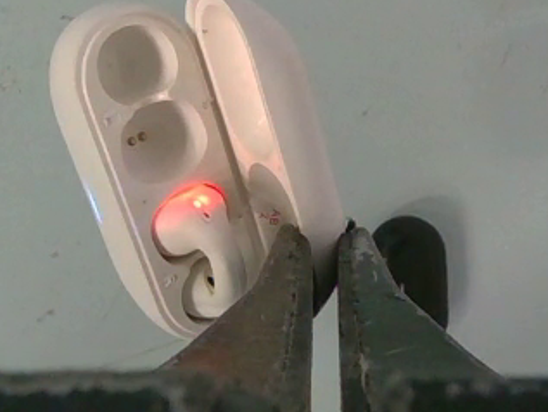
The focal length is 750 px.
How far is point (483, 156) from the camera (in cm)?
37.9
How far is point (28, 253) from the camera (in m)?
0.316
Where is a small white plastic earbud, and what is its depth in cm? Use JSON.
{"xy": [189, 225], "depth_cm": 13.7}
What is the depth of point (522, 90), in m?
0.385
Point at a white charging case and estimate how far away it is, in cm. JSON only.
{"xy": [185, 104], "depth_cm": 13.9}
